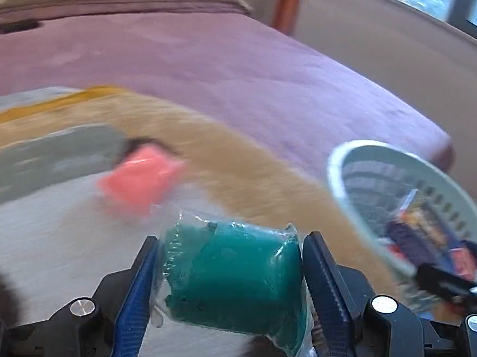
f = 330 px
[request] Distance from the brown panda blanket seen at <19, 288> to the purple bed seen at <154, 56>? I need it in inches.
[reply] That's roughly 37in.
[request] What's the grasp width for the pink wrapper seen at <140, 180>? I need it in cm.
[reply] That'd be about 4cm.
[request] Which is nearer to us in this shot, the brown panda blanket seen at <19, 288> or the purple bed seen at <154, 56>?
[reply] The brown panda blanket is nearer the lens.
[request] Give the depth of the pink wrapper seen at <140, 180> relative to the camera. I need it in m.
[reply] About 0.23m.
